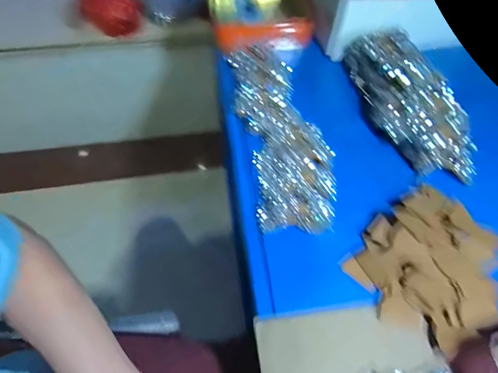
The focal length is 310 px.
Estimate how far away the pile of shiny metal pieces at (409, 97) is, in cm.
51.3
